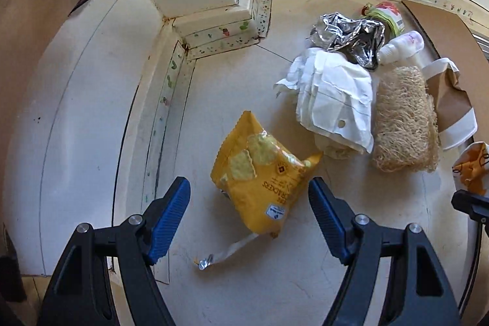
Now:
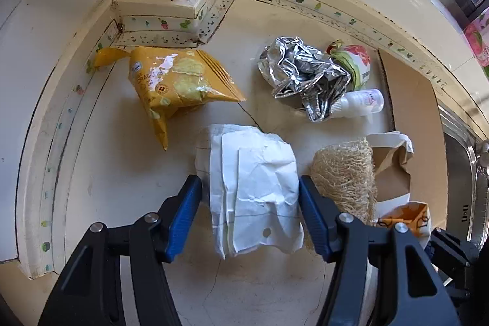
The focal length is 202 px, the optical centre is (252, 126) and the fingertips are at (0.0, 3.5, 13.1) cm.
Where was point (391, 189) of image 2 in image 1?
[456, 109]
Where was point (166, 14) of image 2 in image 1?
[225, 22]
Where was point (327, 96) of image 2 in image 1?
[370, 47]
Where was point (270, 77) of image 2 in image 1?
[321, 41]
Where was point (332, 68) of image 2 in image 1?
[368, 22]
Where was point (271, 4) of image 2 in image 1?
out of view
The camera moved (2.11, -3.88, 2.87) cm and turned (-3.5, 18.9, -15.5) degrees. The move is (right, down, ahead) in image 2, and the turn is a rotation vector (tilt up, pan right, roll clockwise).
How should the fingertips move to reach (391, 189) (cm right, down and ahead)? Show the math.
Same point in image 1: (456, 109)
Lens distortion: noticeable, but triangulation still works here
Without the rotation = (456, 109) rotated by (3.5, -18.9, 15.5) degrees = (352, 137)
Shift in y = 137 - 189 = -52 px
Pixels from centre = 137 - 126 = 11 px
Depth = (focal length × move down - pixels from centre × move ahead) / shift = (202 × (-3.88) - 11 × 2.87) / (-52) = (-783.76 - 31.57) / (-52) = -815.33 / (-52) = 15.7 cm
Right of the camera ≈ 13.7 cm
Down from the camera ≈ 6.2 cm
From the fingertips = (right, down, depth) - fingertips = (13.7, 6.2, 15.7) - (0.0, 3.5, 13.1) = (13.7, 2.7, 2.6) cm
Between the fingers? no
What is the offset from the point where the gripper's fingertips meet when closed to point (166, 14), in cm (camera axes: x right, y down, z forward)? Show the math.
Same point in image 1: (225, 22)
Lens distortion: too large to triangulate
Estimated depth ≈ 16.8 cm
Right of the camera ≈ -8.8 cm
Down from the camera ≈ -11.4 cm
From the fingertips = (right, down, depth) - fingertips = (-8.8, -11.4, 16.8) - (0.0, 3.5, 13.1) = (-8.8, -14.9, 3.7) cm
Between the fingers? no
